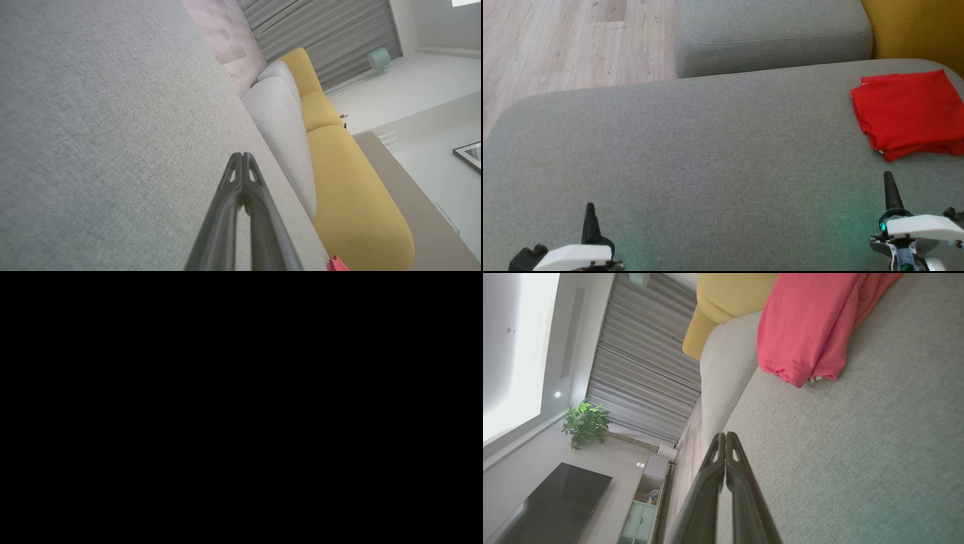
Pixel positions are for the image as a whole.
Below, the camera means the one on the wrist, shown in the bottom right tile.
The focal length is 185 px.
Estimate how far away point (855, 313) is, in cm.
16.2
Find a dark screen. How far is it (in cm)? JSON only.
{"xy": [554, 502], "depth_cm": 204.6}
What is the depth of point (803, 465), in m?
0.175
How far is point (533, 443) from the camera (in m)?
2.629
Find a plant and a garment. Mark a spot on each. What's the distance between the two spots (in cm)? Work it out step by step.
Plant: pixel (585, 423), depth: about 293.7 cm
Garment: pixel (806, 326), depth: about 19.3 cm
Gap in the image plane: about 232.4 cm
Depth gap = 293.7 - 19.3 = 274.4 cm
Straight-line distance = sqrt(gap in the image plane^2 + depth gap^2) = sqrt(232.4^2 + 274.4^2) = 359.6 cm
